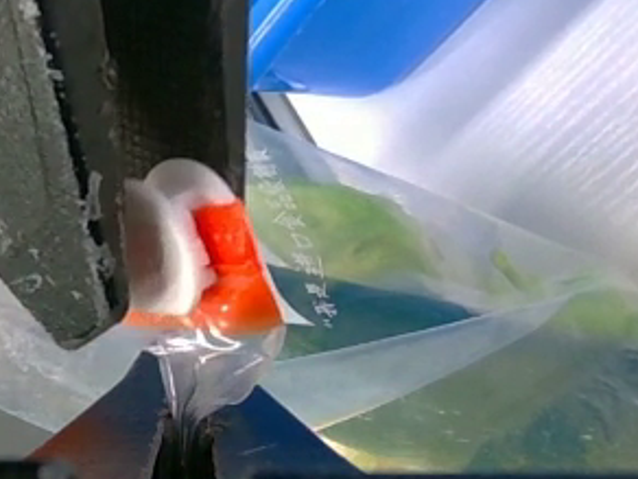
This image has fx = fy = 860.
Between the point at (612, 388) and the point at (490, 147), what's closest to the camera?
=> The point at (612, 388).
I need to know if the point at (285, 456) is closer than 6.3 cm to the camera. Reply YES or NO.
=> NO.
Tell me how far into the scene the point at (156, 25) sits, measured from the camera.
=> 9.2 cm.
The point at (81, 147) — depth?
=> 7.9 cm.
